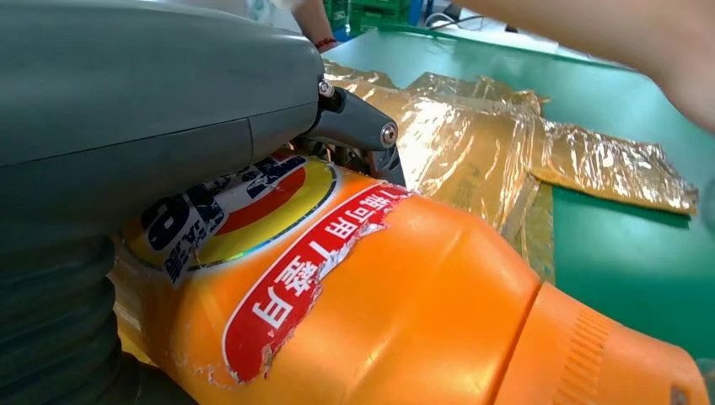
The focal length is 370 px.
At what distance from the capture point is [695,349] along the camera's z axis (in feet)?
0.589

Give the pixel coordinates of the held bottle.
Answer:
(405, 321)
